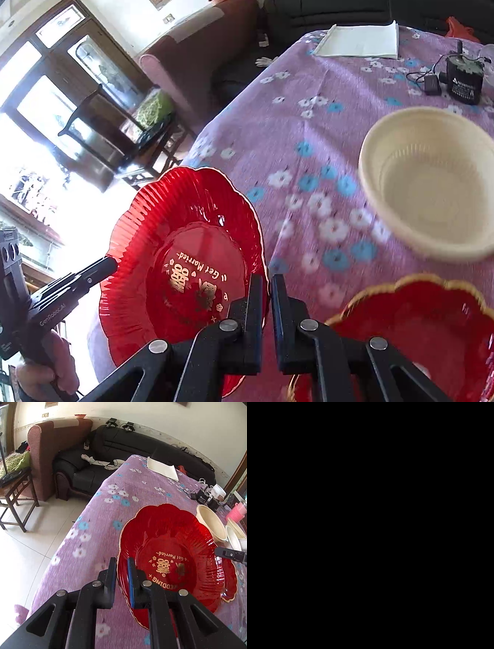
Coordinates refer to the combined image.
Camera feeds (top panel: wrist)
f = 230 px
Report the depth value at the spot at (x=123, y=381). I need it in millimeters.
46 mm
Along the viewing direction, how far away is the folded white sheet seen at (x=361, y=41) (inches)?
13.5 in
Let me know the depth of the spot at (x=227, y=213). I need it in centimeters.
18.8 cm
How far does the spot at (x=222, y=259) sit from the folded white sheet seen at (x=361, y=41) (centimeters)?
49.5 cm
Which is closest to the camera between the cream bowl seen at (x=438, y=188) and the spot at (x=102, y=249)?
the cream bowl seen at (x=438, y=188)
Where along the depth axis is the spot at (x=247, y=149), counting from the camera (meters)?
0.299 m
